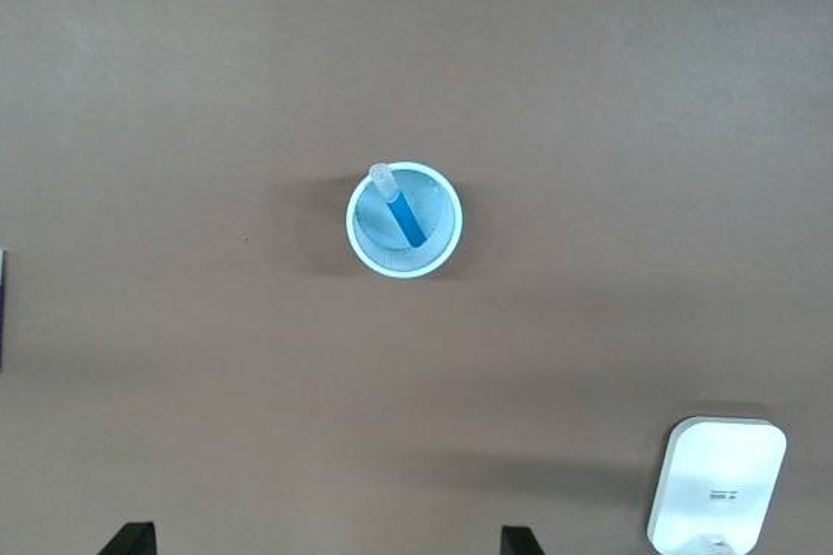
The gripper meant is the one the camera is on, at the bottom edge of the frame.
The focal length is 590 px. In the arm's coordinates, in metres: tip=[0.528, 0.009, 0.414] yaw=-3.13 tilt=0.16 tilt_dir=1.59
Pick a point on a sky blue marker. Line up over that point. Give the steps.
Sky blue marker: pixel (380, 173)
Spot straight below the gripper: (355, 271)
Error right in the image ≈ 0.022 m
Error up in the image ≈ 0.094 m
Image right, in the arm's axes = (cos(yaw), sin(yaw)) = (cos(-3.13), sin(-3.13)) = (-1.000, -0.012)
Image up, in the arm's axes = (-sin(yaw), cos(yaw)) = (0.012, -1.000)
Move = error right · image right + error up · image up = 0.022 · (-1.000, -0.012) + 0.094 · (0.012, -1.000) = (-0.021, -0.094) m
New position = tip + move = (0.528, 0.009) + (-0.021, -0.094) = (0.507, -0.085) m
Length of the move = √((-0.021)² + (-0.094)²) = 0.096 m
Lined up before the move (within 0.02 m)? 0.096 ≥ 0.02, so no
